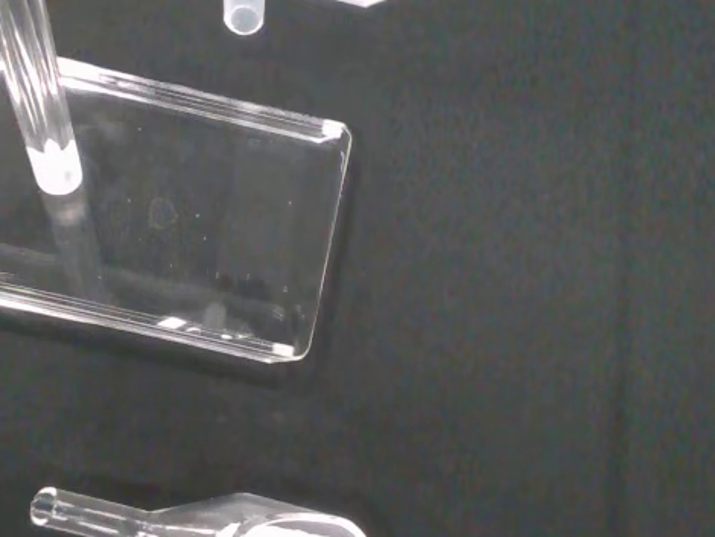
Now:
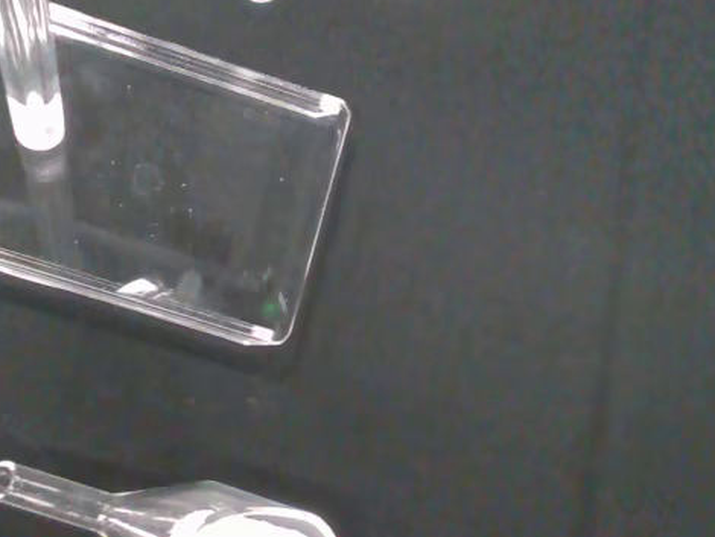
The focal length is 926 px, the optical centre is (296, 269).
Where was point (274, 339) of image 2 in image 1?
[294, 355]
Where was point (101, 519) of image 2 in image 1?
[140, 536]
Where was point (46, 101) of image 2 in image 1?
[62, 147]
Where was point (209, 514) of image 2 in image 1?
[241, 525]
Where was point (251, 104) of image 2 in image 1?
[256, 135]
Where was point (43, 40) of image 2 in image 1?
[54, 91]
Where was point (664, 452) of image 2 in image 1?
[686, 437]
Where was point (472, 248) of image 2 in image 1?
[480, 254]
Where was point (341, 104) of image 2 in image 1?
[342, 127]
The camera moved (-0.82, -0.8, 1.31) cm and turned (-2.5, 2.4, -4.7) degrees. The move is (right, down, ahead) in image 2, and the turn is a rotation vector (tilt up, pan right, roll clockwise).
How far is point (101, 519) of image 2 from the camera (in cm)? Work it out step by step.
In image 1: (140, 536)
Lens distortion: small
Corrected for the turn = (140, 536) rotated by (2.5, -2.4, 4.7) degrees = (82, 480)
Parallax in y = 480 - 519 = -39 px
Pixels from centre = 480 - 269 = 211 px
Depth = (focal length * move down - pixels from centre * move ahead) / parallax = (926 * (-0.8) - 211 * 1.31) / (-39) = (-740.8 - 276.41) / (-39) = -1017.21 / (-39) = 26.1 cm
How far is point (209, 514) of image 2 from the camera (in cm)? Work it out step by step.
In image 1: (241, 525)
Lens distortion: small
Corrected for the turn = (241, 525) rotated by (2.5, -2.4, 4.7) degrees = (184, 476)
Parallax in y = 476 - 514 = -38 px
Pixels from centre = 476 - 269 = 207 px
Depth = (focal length * move down - pixels from centre * move ahead) / parallax = (926 * (-0.8) - 207 * 1.31) / (-38) = (-740.8 - 271.17) / (-38) = -1011.97 / (-38) = 26.6 cm
